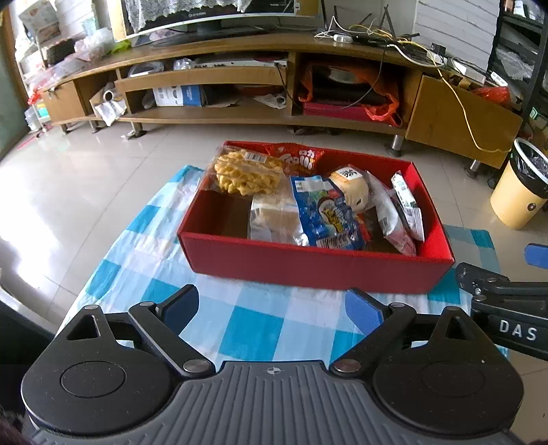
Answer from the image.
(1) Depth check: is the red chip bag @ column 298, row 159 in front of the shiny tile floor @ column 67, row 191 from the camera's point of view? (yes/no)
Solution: yes
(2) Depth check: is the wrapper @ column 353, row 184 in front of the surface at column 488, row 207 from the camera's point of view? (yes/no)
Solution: yes
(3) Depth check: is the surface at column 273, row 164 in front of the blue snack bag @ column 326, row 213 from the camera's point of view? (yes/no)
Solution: no
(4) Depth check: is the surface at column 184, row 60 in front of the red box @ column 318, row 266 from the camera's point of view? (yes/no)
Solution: no
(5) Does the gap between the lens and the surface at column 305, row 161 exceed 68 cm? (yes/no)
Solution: no
